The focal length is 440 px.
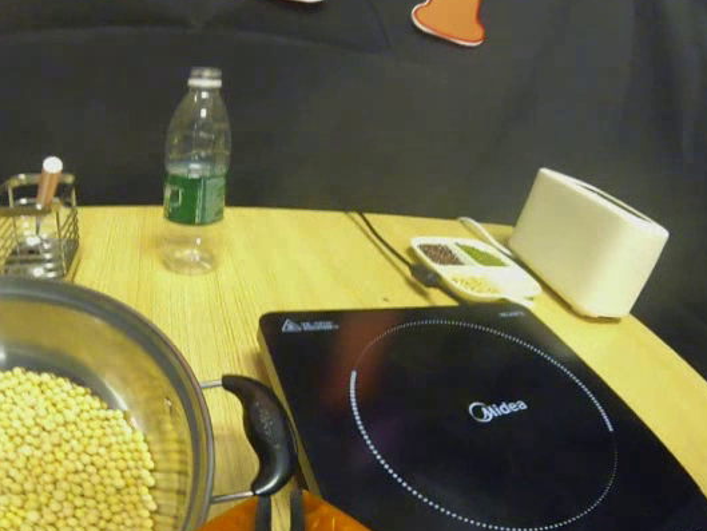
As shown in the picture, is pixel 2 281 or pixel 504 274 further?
pixel 504 274

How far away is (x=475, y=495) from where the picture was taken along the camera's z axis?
185mm

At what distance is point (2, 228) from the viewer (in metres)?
0.276

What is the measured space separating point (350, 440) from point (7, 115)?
0.676 metres

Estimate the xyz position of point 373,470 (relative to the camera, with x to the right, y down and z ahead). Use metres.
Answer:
(0.014, 0.113, 0.189)

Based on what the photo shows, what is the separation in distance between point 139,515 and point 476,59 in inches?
31.54

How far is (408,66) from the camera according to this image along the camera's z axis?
0.622m

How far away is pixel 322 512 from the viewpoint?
4.52 inches

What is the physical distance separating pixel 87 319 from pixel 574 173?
945mm

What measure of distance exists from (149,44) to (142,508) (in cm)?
62.6

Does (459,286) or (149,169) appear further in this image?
(149,169)

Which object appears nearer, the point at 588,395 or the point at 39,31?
the point at 588,395

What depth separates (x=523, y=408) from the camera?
0.843 ft

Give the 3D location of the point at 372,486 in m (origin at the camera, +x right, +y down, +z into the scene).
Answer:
(0.013, 0.118, 0.180)

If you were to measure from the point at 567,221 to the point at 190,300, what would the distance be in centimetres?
47.3

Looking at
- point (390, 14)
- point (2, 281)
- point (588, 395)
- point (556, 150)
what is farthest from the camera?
point (556, 150)

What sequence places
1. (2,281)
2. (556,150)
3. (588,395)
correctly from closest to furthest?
(2,281), (588,395), (556,150)

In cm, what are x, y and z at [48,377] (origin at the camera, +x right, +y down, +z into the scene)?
(-18.8, 7.8, 20.8)

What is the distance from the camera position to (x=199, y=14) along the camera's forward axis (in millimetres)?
485

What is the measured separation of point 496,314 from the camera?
0.364 metres

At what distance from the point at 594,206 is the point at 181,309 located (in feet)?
1.613

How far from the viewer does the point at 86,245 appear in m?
0.414

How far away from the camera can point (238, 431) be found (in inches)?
9.83
